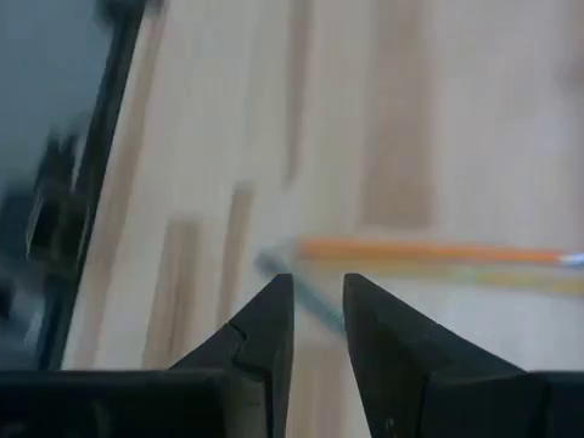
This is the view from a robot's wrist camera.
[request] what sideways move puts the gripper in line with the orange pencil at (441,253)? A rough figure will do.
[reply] 9 centimetres right
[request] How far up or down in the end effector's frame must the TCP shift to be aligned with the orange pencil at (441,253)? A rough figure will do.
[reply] 5 centimetres down
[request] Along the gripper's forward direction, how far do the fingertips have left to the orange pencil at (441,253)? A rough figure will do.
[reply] 13 centimetres
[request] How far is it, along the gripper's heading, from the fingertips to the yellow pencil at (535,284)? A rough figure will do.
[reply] 11 centimetres
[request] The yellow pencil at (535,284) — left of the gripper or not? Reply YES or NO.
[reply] NO
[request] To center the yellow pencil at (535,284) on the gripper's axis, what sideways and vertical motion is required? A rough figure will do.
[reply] 14 centimetres right, then 6 centimetres down
